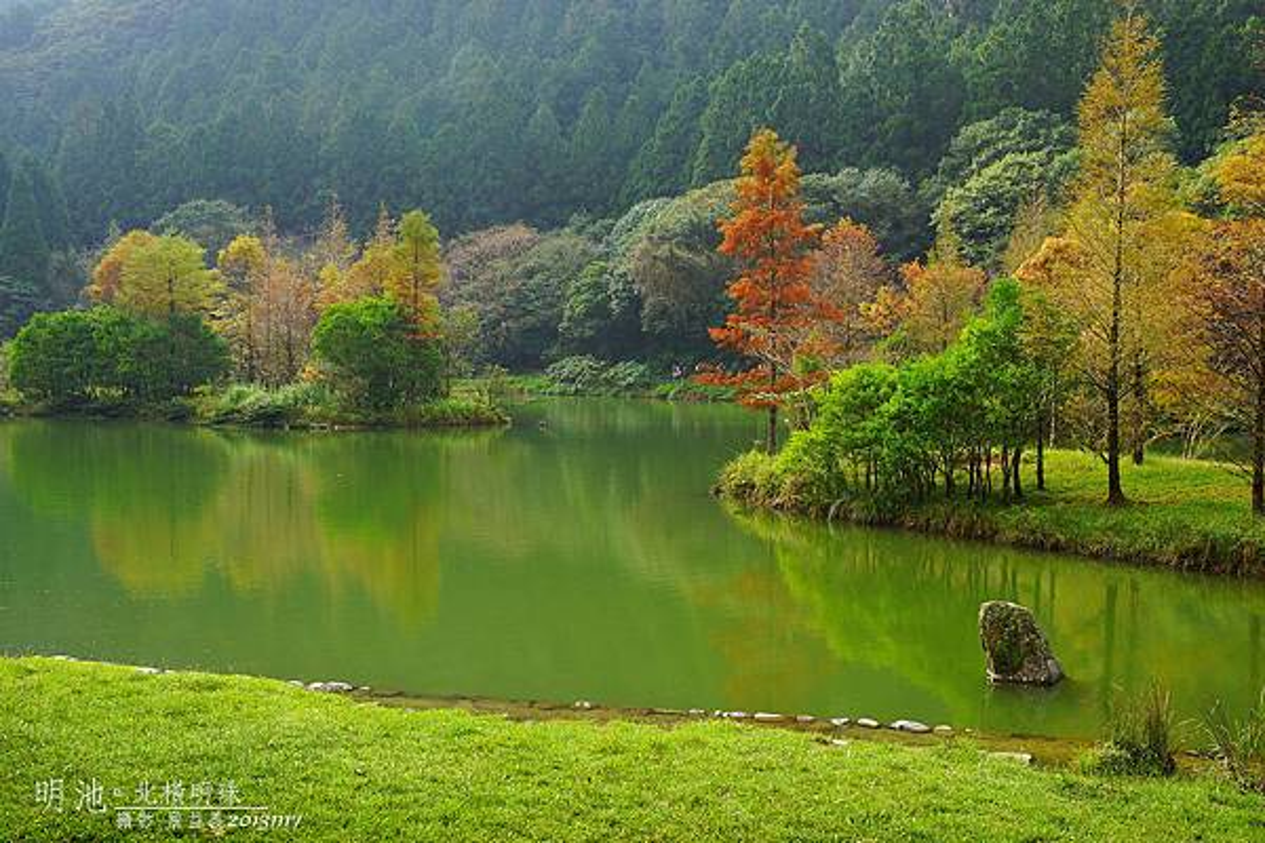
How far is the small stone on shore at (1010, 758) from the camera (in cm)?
828.5
